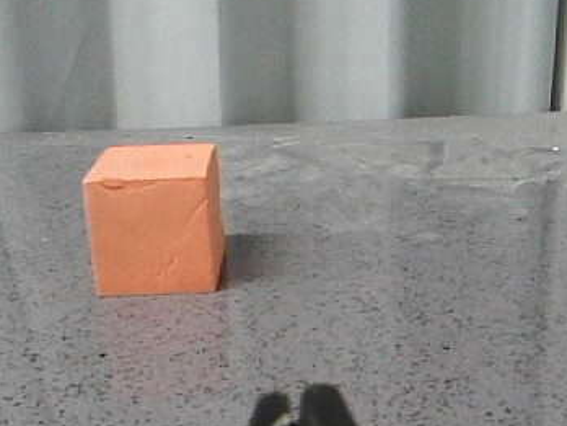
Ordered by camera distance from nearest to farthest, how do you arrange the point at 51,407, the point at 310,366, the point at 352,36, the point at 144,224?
1. the point at 51,407
2. the point at 310,366
3. the point at 144,224
4. the point at 352,36

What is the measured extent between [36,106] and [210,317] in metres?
0.44

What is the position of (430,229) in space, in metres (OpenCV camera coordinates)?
(0.087, 0.010, 0.474)

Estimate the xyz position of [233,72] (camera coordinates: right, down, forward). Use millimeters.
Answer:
(-45, -127, 729)

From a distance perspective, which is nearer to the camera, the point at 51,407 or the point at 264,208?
the point at 51,407

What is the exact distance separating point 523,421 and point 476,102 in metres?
0.49

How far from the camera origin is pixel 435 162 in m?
0.60

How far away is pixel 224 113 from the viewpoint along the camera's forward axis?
0.74 m

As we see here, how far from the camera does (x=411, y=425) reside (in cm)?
29.1

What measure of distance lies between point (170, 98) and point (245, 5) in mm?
108

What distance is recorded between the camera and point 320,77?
73.2 centimetres

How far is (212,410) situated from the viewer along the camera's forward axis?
1.002 feet

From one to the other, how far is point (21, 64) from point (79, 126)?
0.07m

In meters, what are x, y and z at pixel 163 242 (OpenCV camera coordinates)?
(-0.059, 0.015, 0.396)

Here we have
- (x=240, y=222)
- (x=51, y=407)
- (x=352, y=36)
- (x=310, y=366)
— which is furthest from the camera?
(x=352, y=36)

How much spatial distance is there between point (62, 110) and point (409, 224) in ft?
1.30

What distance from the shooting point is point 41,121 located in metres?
0.75

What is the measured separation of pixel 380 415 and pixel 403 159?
34.1 centimetres

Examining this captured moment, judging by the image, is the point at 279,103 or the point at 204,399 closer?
the point at 204,399

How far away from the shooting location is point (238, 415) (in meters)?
0.30

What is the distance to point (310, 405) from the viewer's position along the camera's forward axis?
106 millimetres

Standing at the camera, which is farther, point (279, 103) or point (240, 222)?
point (279, 103)

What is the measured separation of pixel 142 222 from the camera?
0.39 metres
